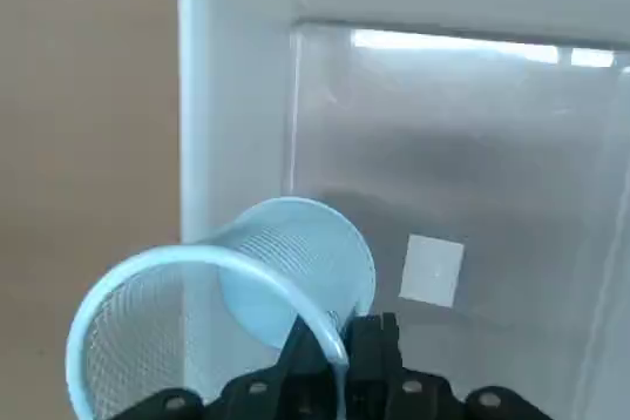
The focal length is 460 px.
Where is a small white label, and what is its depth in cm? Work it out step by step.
Position in the image: (433, 259)
Edge pixels: (425, 302), (437, 238)
Span in pixels = sqrt((437 - 425)^2 + (302 - 238)^2) = 65 px
Real span ≈ 4.5 cm
Depth = focal length * real span / span in pixels = 460 * 4.5 / 65 = 31.8 cm
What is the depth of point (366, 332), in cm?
13.2
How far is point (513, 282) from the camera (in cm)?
29.3
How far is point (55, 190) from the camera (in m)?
0.342
